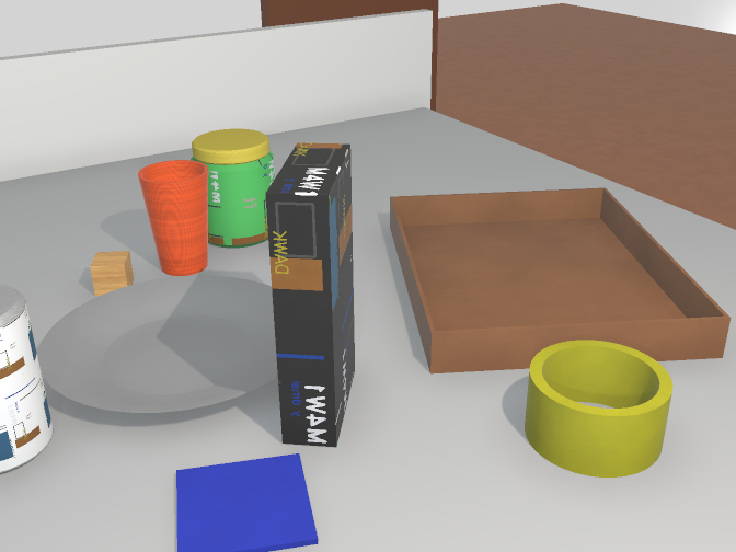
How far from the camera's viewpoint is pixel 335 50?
4.047 ft

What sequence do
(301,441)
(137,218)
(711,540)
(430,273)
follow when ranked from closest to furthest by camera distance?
(711,540) → (301,441) → (430,273) → (137,218)

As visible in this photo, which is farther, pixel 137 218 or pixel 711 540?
pixel 137 218

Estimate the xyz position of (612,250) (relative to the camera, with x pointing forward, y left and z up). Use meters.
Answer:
(0.849, -0.246, 0.026)

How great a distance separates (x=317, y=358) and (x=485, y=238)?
38.1 cm

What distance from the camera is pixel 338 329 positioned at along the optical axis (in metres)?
0.560

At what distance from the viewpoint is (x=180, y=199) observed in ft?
2.531

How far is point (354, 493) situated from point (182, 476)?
112 millimetres

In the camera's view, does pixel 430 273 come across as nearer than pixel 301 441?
No

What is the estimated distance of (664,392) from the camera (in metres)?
0.546

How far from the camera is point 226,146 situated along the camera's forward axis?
0.836 meters

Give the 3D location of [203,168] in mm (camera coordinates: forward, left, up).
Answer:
(804, 158, 103)

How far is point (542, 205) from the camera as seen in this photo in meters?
0.913

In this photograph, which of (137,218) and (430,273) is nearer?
(430,273)

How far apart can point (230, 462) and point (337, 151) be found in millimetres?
218

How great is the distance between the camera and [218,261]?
33.18 inches

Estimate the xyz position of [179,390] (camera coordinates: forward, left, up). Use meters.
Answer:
(0.631, 0.142, -0.086)

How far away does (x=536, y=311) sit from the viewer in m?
0.737

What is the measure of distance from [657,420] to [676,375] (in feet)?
0.416

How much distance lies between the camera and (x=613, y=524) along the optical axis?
0.507 meters

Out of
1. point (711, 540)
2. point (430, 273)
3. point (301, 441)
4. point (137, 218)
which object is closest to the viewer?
point (711, 540)

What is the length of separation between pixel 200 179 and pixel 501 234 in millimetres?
317

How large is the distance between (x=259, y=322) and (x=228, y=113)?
0.551 m
